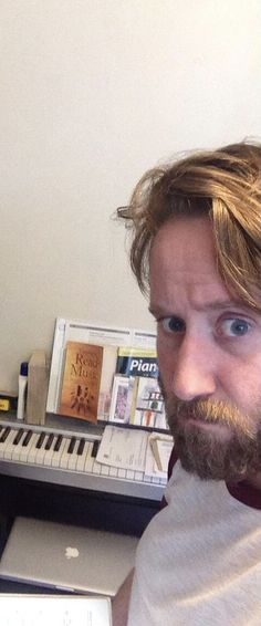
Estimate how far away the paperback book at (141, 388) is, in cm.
148.6
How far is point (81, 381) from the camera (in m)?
1.496
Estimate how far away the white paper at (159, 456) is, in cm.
140.6
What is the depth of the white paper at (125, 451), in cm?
142.4
